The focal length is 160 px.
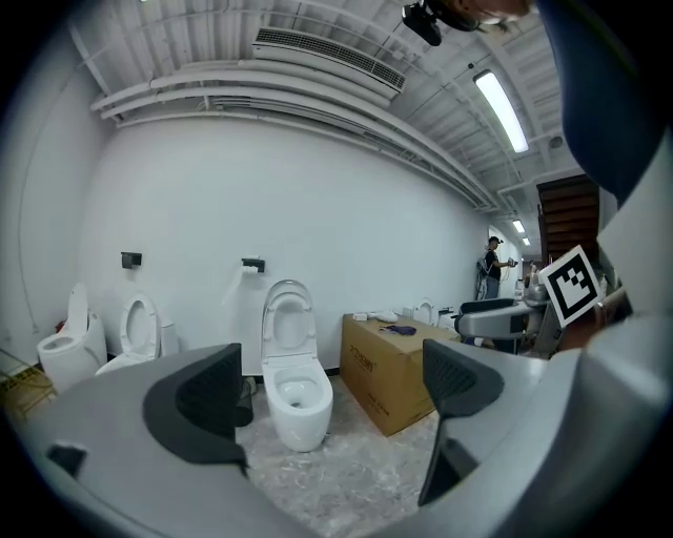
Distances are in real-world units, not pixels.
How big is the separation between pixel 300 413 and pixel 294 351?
48.1 centimetres

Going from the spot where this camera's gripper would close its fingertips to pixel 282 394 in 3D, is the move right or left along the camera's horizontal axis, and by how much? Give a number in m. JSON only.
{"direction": "left", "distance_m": 0.350}

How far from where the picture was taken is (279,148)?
47.76 inches

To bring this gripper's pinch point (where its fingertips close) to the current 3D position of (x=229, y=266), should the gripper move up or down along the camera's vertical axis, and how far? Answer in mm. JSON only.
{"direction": "up", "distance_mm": 82}

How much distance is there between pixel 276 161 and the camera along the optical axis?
1211mm

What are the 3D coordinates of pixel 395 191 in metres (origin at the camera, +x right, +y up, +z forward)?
(0.706, 0.938, 1.725)

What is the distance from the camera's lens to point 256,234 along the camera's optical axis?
1182 mm

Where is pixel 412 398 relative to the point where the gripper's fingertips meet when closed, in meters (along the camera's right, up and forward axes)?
(0.404, -0.648, 0.564)

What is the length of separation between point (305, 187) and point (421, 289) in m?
1.787

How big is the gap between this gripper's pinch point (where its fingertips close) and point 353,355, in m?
1.279

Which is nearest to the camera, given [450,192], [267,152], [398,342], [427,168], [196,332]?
[398,342]

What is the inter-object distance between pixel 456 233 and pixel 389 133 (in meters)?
1.930

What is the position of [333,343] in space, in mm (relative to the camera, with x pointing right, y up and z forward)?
(-28, -707, 1453)

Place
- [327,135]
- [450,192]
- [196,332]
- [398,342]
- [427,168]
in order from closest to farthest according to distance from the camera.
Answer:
1. [398,342]
2. [196,332]
3. [327,135]
4. [427,168]
5. [450,192]

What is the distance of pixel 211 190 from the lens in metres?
1.022

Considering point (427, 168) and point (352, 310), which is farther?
point (427, 168)

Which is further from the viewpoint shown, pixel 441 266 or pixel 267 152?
pixel 441 266

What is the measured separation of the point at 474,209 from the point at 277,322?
394.5 centimetres

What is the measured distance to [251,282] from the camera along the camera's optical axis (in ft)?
3.860

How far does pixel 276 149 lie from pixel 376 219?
47.50 inches

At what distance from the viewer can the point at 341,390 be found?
47.43 inches

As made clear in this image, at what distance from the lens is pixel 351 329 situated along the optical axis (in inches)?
50.87

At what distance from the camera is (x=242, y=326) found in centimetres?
114.6

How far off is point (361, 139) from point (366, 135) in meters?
0.082

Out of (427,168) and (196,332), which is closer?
(196,332)

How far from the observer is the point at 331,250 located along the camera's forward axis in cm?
142.9

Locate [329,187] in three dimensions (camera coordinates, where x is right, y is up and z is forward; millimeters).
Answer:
(-68, 785, 1410)
